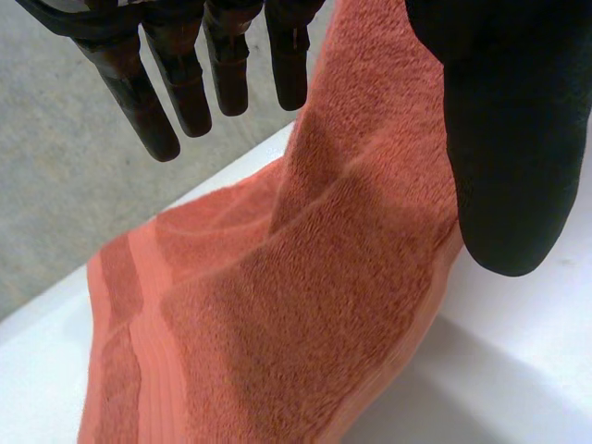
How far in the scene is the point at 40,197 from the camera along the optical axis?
579 millimetres

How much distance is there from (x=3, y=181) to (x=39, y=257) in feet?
0.428

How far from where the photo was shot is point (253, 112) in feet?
2.272

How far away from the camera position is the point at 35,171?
0.569 meters

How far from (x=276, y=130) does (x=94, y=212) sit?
0.360 metres

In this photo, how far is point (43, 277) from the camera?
606 millimetres

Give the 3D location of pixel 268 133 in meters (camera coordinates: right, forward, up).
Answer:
(-0.055, 0.712, 0.179)

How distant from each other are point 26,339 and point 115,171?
29.7 cm

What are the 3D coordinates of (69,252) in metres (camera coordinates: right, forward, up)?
(-0.387, 0.614, -0.046)

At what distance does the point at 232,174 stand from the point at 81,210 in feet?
0.852

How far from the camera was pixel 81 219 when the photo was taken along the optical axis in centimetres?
61.1

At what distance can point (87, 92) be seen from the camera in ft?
1.885

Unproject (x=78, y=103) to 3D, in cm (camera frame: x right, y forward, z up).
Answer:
(-34.8, 57.2, 19.4)

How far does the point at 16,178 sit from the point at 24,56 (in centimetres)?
18.3

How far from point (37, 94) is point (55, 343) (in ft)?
1.279

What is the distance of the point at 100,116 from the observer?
1.932ft

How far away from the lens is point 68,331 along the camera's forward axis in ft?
1.296

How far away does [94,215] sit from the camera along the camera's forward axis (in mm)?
618
